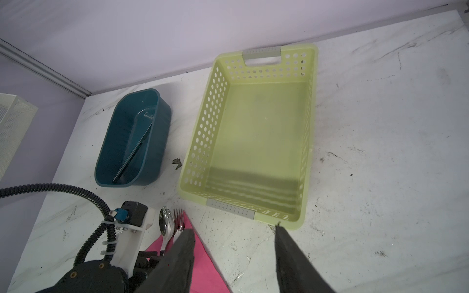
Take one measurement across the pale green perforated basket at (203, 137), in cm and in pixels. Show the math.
Real span ≈ 29.5 cm
Edges: (240, 215), (258, 49)
Span in pixels = √((258 - 240)² + (215 - 49)²) = 167 px
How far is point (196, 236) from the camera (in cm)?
33.1
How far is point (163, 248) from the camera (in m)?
0.341
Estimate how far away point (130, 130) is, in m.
0.511
